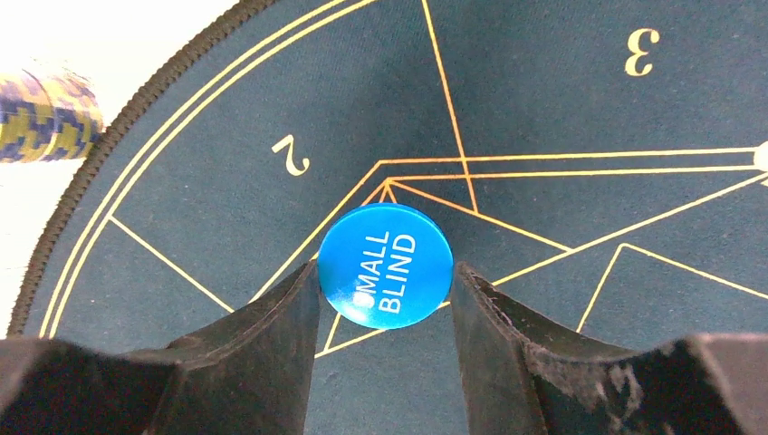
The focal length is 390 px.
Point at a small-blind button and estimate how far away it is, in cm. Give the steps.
Location: (385, 245)
Opposite edges: (386, 203), (386, 330)
Size in the image = 330 - 203 = 127 px
Physical size ~ 4.9 cm
Distance from the camera = focal length * physical size / size in the image = 390 * 4.9 / 127 = 15.0 cm
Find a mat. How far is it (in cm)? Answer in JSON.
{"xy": [561, 82], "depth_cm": 15.5}
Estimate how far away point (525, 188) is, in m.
0.163
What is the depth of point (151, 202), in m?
0.175
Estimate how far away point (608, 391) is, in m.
0.047
